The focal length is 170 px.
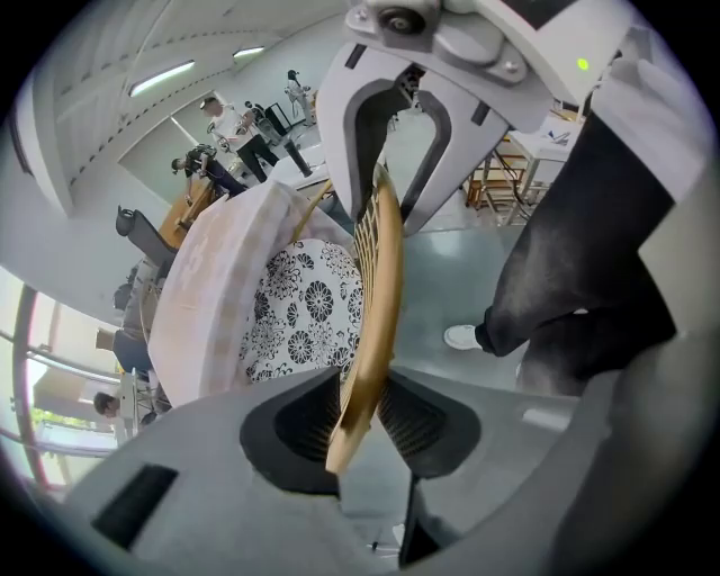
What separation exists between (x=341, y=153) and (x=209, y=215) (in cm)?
72.9

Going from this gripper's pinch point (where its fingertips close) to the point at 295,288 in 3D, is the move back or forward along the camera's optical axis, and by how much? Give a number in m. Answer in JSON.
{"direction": "forward", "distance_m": 0.277}

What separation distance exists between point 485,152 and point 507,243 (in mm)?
1010

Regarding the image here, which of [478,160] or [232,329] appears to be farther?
[232,329]

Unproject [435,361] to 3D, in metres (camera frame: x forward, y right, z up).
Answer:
(0.692, 0.338, -0.351)

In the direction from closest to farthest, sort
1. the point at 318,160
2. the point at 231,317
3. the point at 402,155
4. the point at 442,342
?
1. the point at 231,317
2. the point at 442,342
3. the point at 318,160
4. the point at 402,155

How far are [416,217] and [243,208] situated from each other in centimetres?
46.2

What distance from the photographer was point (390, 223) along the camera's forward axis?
9.2cm

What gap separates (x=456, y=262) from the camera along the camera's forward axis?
83.2cm

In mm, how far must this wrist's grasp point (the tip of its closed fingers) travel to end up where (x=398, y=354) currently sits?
744

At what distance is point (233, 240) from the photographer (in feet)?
1.067

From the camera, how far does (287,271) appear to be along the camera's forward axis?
1.286 ft

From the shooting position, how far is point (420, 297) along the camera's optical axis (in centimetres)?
84.0

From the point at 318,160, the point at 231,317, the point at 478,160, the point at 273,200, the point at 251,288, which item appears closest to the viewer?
the point at 478,160

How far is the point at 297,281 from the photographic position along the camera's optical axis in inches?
15.30

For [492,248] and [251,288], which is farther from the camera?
[492,248]

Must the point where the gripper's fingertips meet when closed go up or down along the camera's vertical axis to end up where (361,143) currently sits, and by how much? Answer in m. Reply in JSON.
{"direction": "up", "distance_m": 0.139}

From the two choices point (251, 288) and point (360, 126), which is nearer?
point (360, 126)

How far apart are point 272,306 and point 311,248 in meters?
0.169

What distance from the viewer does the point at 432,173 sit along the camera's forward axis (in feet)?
0.264

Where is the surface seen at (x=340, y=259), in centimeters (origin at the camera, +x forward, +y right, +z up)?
(39.0, -4.8, 5.8)

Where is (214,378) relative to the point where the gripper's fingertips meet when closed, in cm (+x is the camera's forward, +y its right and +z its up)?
(12.3, -27.9, -12.2)

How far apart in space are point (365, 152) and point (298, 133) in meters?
5.524

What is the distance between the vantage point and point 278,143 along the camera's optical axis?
3.665 meters

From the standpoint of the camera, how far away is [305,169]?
0.666 meters

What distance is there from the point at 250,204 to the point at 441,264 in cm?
87.4

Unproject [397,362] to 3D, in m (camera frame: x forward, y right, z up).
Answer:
(0.760, 0.175, -0.376)
